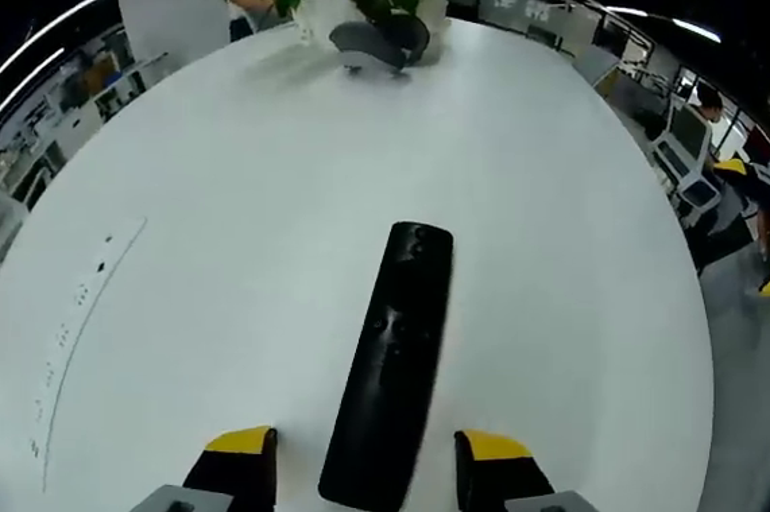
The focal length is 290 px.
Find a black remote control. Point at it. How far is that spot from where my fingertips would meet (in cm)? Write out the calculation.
Where the fingertips would meet: pixel (365, 399), depth ≈ 12.4 cm
Black remote control: pixel (387, 363), depth ≈ 13.1 cm
Ahead = object depth − fingertip depth = 13.1 − 12.4 = 0.7 cm
Right of the fingertips ≈ 1.0 cm
Down from the fingertips ≈ -1.6 cm
Total distance = √(ahead² + right² + down²) = √(0.7² + 1.0² + (-1.6)²) = 2.0 cm
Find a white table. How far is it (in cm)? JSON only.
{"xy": [221, 227], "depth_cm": 18.9}
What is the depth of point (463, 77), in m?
0.336
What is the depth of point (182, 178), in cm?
22.1
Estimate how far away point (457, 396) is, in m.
0.137
